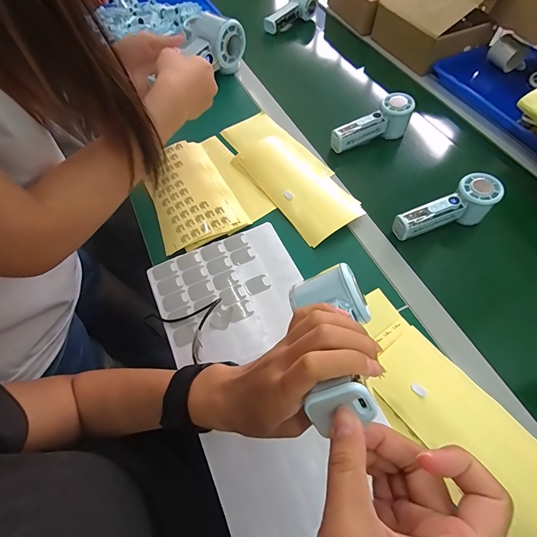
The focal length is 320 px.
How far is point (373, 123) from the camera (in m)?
0.557
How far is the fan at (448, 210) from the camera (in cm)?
49.1
